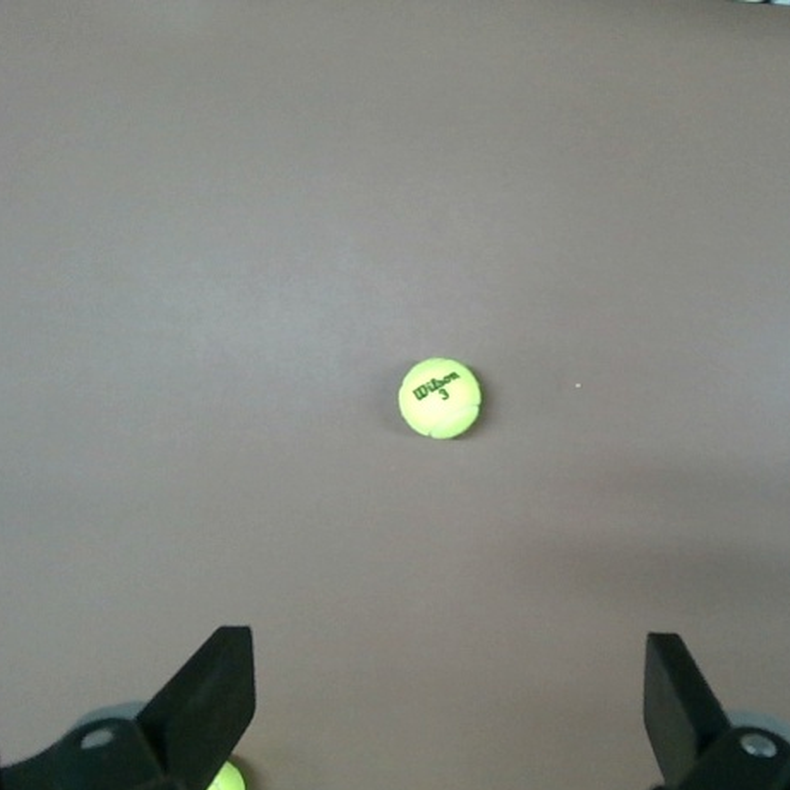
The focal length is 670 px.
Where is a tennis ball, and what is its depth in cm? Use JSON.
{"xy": [439, 393], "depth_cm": 54.1}
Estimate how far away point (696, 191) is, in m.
0.593
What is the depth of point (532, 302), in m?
0.600
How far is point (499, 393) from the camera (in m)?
0.603
